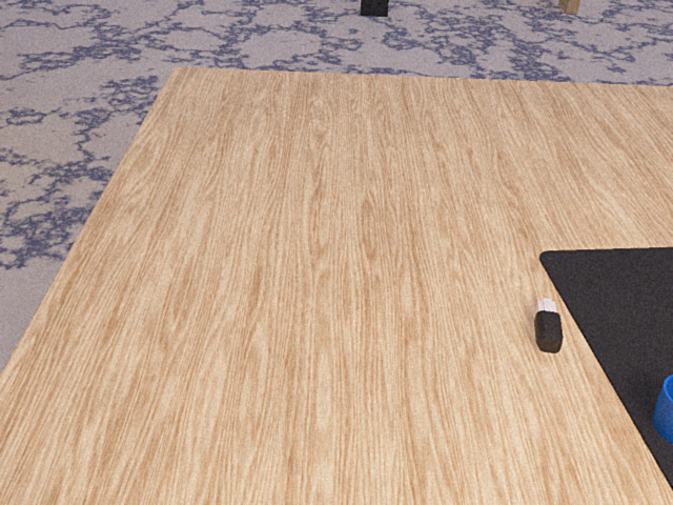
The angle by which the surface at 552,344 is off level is 88°.
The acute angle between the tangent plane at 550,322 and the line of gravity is 90°.
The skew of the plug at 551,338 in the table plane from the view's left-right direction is 80°.
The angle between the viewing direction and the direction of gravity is 55°.
